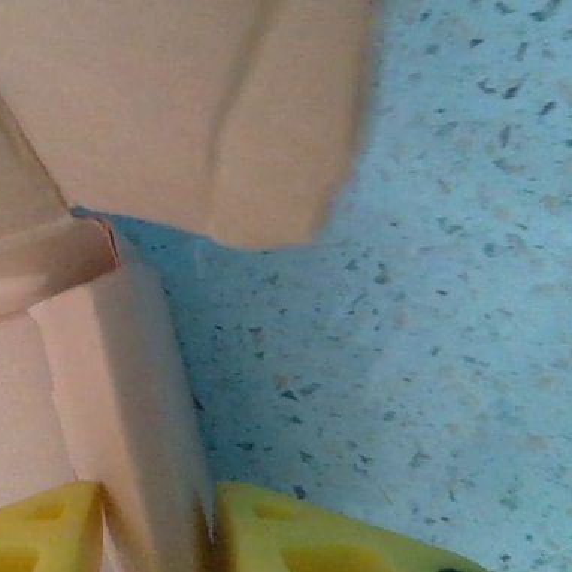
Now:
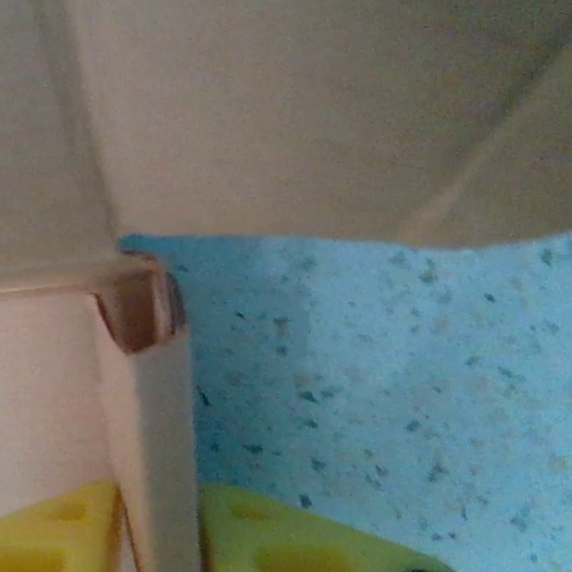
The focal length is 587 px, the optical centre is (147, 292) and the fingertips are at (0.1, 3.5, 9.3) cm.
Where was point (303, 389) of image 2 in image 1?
[284, 388]
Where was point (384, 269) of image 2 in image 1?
[341, 276]
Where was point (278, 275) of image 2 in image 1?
[249, 290]
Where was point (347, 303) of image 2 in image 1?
[313, 309]
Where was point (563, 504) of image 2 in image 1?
[549, 482]
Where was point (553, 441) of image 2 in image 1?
[527, 421]
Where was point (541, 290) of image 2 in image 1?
[489, 281]
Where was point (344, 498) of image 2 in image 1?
[335, 487]
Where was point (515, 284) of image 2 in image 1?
[464, 278]
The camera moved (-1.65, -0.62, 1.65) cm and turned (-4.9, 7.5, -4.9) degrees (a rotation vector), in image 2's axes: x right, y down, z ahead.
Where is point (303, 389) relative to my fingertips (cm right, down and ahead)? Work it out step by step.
Match in image 1: (284, 388)
Lens distortion: small
Corrected for the turn = (284, 388) rotated by (4.9, -7.5, 4.9) degrees = (198, 343)
Shift in x = 198 - 303 = -105 px
Pixels from centre = 198 - 147 = 51 px
Depth = (focal length × move right - pixels from centre × move ahead) / shift = (587 × (-1.65) - 51 × 1.65) / (-105) = (-968.55 - 84.15) / (-105) = -1052.7 / (-105) = 10.0 cm
Right of the camera = (x - centre x) × depth / focal length = (303 - 147) × 10.0 / 587 = 2.7 cm
Down from the camera = (y - centre y) × depth / focal length = (389 - 292) × 10.0 / 587 = 1.7 cm
From the fingertips = (right, down, depth) - fingertips = (2.7, 1.7, 10.0) - (0.1, 3.5, 9.3) = (2.6, -1.8, 0.7) cm
Between the fingers? maybe
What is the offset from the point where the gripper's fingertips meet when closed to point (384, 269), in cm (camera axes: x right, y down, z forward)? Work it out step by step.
Match in image 1: (341, 276)
Lens distortion: small
Corrected for the turn = (341, 276) rotated by (4.9, -7.5, 4.9) degrees = (262, 240)
Shift in x = 262 - 384 = -122 px
Pixels from centre = 262 - 147 = 115 px
Depth = (focal length × move right - pixels from centre × move ahead) / shift = (587 × (-1.65) - 115 × 1.65) / (-122) = (-968.55 - 189.75) / (-122) = -1158.3 / (-122) = 9.5 cm
Right of the camera = (x - centre x) × depth / focal length = (384 - 147) × 9.5 / 587 = 3.8 cm
Down from the camera = (y - centre y) × depth / focal length = (269 - 292) × 9.5 / 587 = -0.4 cm
From the fingertips = (right, down, depth) - fingertips = (3.8, -0.4, 9.5) - (0.1, 3.5, 9.3) = (3.7, -3.9, 0.2) cm
Between the fingers? no
